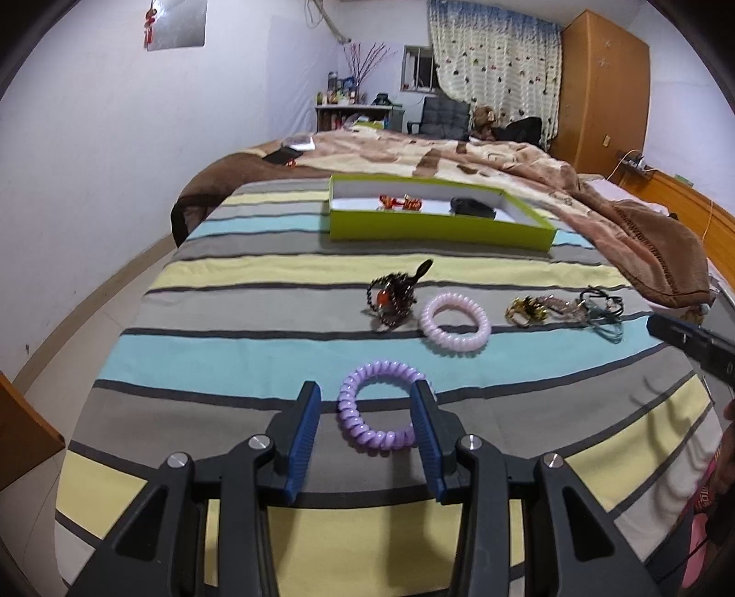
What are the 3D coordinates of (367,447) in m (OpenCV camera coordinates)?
(0.002, 0.063, 0.125)

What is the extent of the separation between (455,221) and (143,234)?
151.4cm

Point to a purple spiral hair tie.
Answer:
(377, 408)

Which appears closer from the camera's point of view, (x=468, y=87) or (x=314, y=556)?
(x=314, y=556)

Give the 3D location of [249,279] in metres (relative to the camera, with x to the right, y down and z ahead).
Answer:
(-0.095, -0.030, 0.222)

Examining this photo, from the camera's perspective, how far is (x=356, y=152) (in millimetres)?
931

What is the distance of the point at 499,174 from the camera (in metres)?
0.917

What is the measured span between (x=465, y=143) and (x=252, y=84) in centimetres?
145.9

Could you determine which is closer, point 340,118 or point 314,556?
point 314,556

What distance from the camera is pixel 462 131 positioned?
6.612ft

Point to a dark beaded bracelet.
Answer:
(391, 296)

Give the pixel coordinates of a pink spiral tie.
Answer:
(455, 323)

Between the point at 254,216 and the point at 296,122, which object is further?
the point at 296,122

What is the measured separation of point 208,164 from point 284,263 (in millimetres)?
1637

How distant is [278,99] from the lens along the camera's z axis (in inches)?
64.17

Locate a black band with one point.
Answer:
[472,207]

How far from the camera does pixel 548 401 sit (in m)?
0.143

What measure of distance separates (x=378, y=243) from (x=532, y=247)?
0.641 ft

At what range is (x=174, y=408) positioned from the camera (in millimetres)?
127

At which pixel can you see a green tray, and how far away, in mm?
(436, 232), 278 mm

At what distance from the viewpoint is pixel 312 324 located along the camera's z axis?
18.7cm

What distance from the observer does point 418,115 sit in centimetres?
220.7
